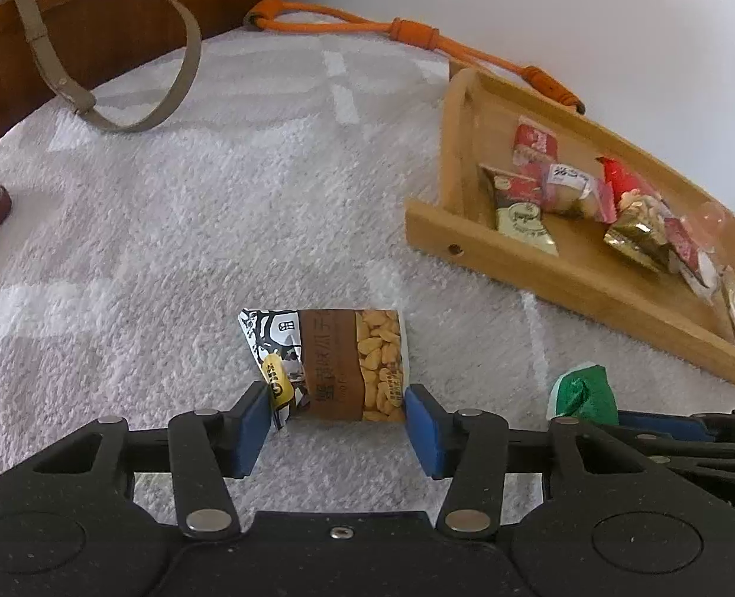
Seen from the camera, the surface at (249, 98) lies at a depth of 31.0 cm.
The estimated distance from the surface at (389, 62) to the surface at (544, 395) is 35.4 cm.
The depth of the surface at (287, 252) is 22.0 cm.
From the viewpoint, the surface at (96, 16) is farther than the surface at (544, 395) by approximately 9.2 cm.
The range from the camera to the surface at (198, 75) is 33.7 cm.
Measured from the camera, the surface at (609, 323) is 23.0 cm away.
